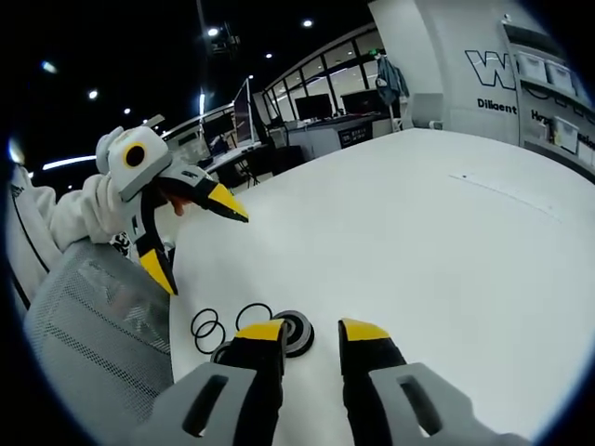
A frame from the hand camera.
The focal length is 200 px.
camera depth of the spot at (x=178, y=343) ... 0.173 m
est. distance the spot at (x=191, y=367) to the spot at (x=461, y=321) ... 0.268 m
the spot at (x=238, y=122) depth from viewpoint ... 0.711 m
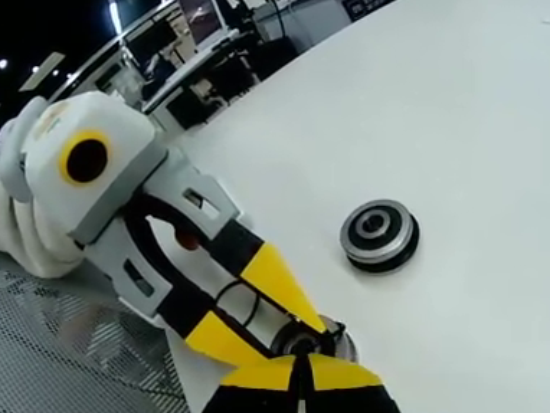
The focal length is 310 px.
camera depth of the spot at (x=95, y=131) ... 0.121 m
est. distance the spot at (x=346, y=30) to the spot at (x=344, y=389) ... 0.669 m
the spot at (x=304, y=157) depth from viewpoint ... 0.291 m
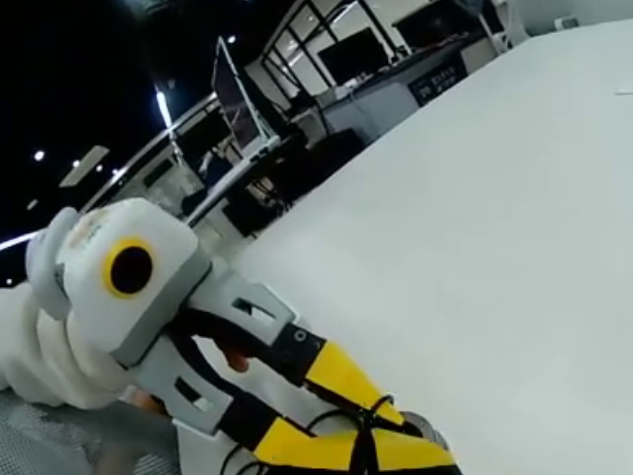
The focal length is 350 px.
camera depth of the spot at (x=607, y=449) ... 0.074 m
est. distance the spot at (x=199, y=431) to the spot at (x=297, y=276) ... 0.246 m
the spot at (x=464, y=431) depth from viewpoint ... 0.125 m
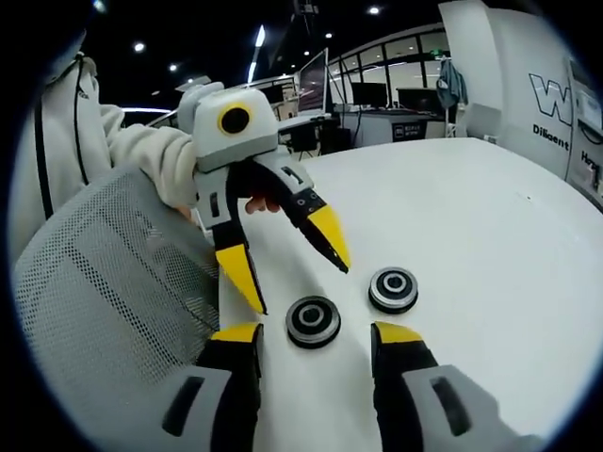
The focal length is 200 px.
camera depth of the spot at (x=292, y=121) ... 0.601 m
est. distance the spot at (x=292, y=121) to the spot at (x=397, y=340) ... 0.680 m
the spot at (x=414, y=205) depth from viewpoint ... 0.277 m
